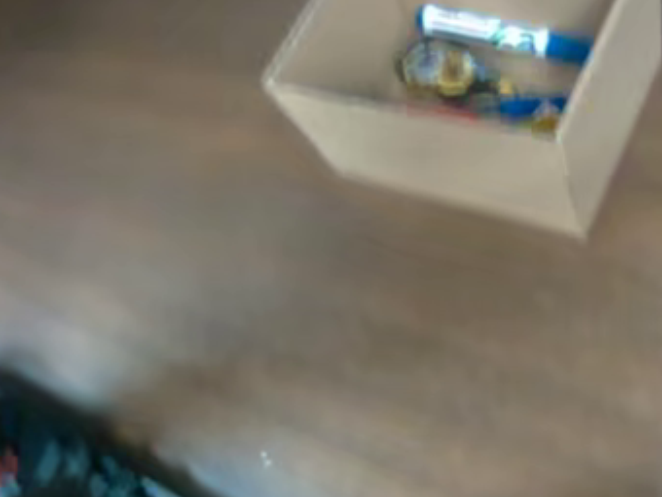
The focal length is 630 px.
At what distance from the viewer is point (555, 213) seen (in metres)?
0.351

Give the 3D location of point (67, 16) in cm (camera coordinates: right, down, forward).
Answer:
(-29.6, -26.2, 76.2)

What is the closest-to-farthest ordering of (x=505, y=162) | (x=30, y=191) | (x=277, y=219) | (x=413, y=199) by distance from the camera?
(x=505, y=162)
(x=413, y=199)
(x=277, y=219)
(x=30, y=191)

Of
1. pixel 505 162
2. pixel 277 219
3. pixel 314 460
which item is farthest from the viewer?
pixel 277 219

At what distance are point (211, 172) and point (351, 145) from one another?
6.71 inches

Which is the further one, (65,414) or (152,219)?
(152,219)

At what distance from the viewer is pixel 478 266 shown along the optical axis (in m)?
0.386

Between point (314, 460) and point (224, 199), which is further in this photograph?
point (224, 199)

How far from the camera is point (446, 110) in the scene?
0.445 metres

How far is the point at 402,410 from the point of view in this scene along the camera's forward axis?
0.369 m

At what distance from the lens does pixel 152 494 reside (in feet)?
1.337

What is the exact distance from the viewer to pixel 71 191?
24.08 inches

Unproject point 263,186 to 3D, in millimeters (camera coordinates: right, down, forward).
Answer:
(-50, -48, 501)

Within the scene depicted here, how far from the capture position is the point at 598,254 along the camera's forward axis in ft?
1.155

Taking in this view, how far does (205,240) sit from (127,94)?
0.218 metres

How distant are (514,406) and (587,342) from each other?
0.175 ft

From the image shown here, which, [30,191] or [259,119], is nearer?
[259,119]

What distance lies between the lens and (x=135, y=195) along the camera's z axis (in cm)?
56.6

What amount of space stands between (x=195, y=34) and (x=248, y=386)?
1.208 ft

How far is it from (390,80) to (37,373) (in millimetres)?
362

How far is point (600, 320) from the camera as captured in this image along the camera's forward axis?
0.335 meters

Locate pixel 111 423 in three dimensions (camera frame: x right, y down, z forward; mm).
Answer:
(-156, 127, 468)

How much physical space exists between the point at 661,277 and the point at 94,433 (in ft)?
1.305
